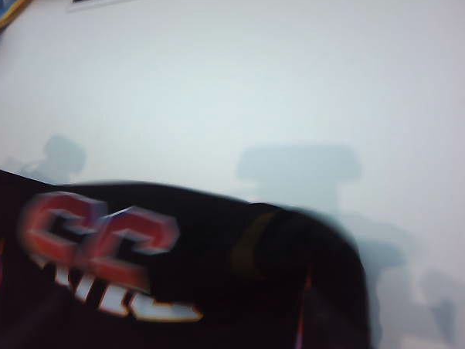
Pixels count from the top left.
How far apart are the fingertips and the jersey? A rough figure will do.
approximately 17 cm
